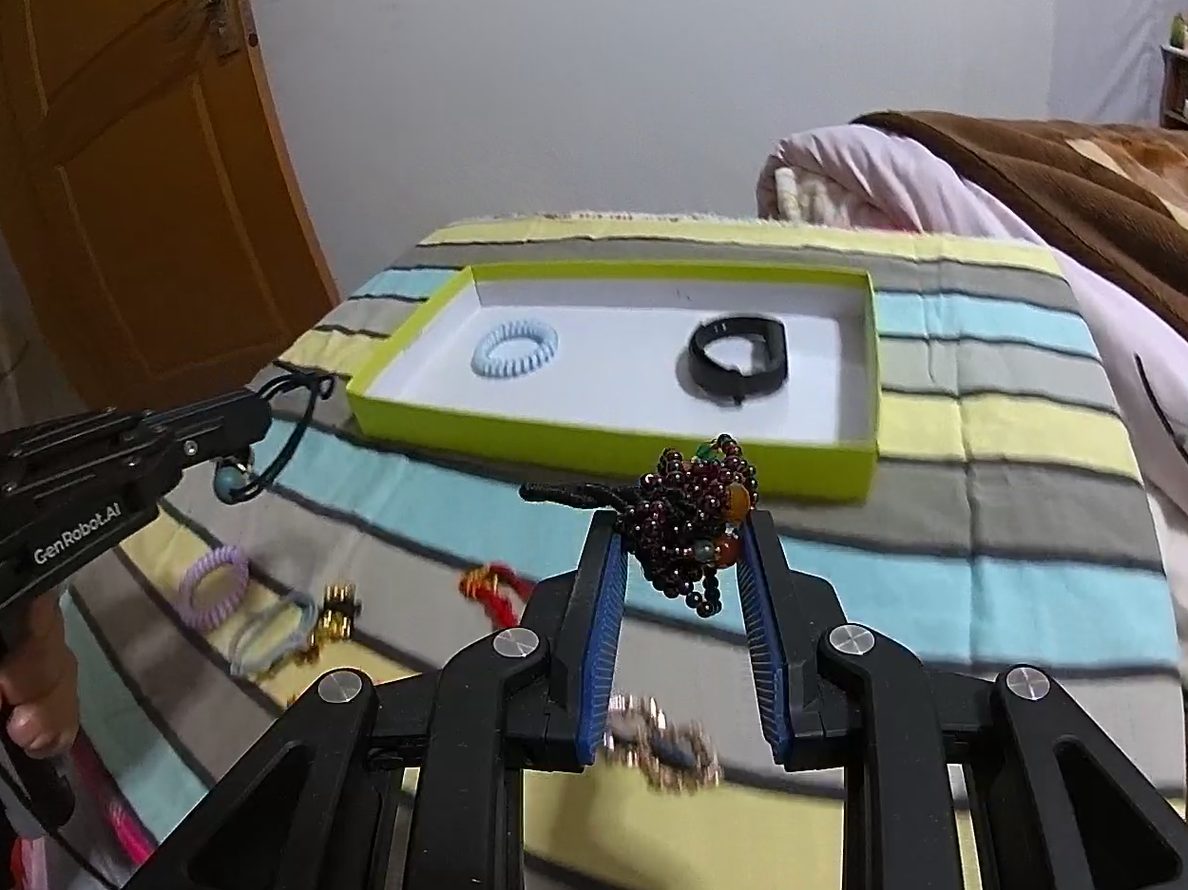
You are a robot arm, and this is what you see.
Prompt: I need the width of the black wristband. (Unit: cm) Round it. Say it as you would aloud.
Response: Five centimetres.

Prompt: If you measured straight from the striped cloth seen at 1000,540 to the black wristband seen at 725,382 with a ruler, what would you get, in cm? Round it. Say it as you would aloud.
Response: Fifteen centimetres.

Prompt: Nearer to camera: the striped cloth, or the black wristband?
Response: The striped cloth.

